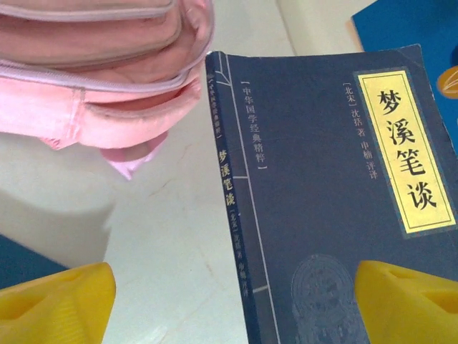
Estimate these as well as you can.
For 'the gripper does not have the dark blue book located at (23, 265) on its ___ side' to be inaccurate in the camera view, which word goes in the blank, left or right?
left
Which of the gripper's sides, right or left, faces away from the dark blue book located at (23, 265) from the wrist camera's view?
right
